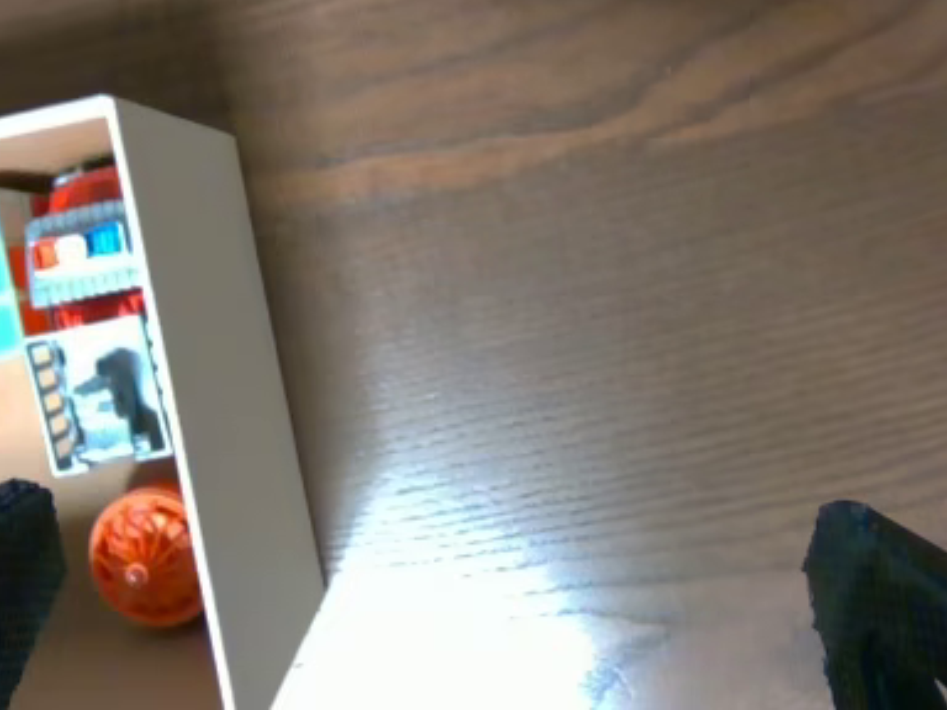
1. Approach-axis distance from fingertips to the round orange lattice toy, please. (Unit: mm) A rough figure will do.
Approximately 147 millimeters.
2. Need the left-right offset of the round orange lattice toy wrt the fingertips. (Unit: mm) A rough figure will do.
Left 104 millimeters.
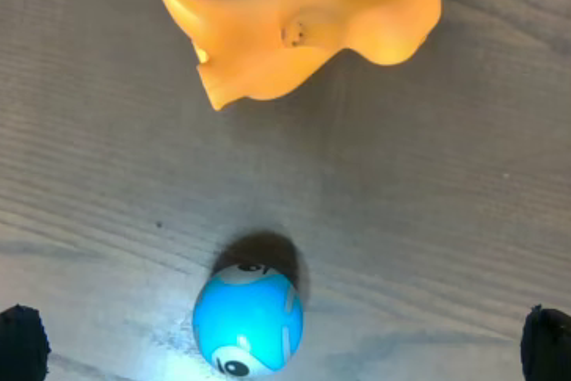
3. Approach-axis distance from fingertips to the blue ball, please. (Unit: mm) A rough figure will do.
Approximately 121 millimeters.
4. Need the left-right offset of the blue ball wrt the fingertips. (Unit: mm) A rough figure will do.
Left 14 millimeters.
